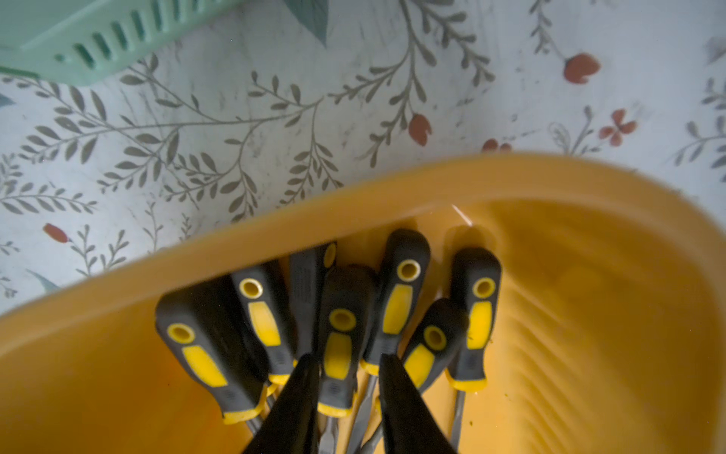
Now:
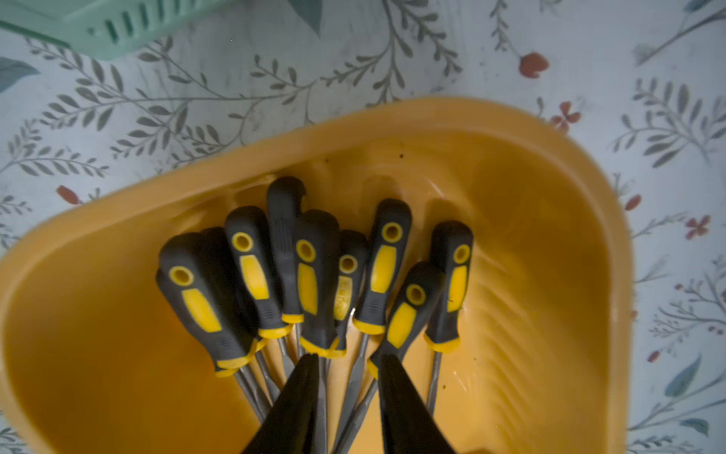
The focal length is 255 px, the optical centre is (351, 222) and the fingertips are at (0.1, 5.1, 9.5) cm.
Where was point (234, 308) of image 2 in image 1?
[241, 355]
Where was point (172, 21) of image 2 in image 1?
[155, 39]
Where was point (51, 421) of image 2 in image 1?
out of view
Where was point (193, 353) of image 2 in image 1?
[197, 399]
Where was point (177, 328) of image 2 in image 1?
[180, 375]
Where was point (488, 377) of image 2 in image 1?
[521, 414]
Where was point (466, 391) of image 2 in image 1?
[495, 427]
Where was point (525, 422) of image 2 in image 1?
out of view
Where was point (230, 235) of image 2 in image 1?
[237, 280]
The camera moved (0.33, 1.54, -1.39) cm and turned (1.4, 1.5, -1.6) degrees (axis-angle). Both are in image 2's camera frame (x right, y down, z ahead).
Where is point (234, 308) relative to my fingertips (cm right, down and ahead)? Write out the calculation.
Same point in image 1: (241, 355)
Lens distortion: small
Without the rotation = (241, 355) rotated by (-1.4, -1.5, 1.6) degrees = (228, 361)
Disparity in y = 361 − 308 = 53 px
Pixels from centre = 361 − 222 = 139 px
Depth = (focal length × move down − pixels from centre × move ahead) / disparity = (255 × 1.54 − 139 × (-1.39)) / 53 = (392.7 − (-193.21)) / 53 = 585.91 / 53 = 11.1 cm
Right of the camera ≈ -5.1 cm
Down from the camera ≈ 3.5 cm
From the fingertips = (right, down, depth) − fingertips = (-5.1, 3.5, 11.1) − (0.1, 5.1, 9.5) = (-5.2, -1.6, 1.6) cm
Is that point where the fingertips would close? no
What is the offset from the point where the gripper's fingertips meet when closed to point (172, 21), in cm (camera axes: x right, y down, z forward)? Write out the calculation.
Same point in image 1: (155, 39)
Lens distortion: small
Without the rotation = (155, 39) rotated by (-1.4, -1.5, 1.6) degrees = (153, 39)
Disparity in x = 153 − 172 = -19 px
Pixels from centre = 153 − 351 = -198 px
Depth = (focal length × move right − pixels from centre × move ahead) / disparity = (255 × 0.33 − (-198) × (-1.39)) / (-19) = (84.15 − 275.22) / (-19) = -191.07 / (-19) = 10.1 cm
Right of the camera ≈ -7.1 cm
Down from the camera ≈ -7.5 cm
From the fingertips = (right, down, depth) − fingertips = (-7.1, -7.5, 10.1) − (0.1, 5.1, 9.5) = (-7.2, -12.6, 0.6) cm
Is that point where the fingertips would close? no
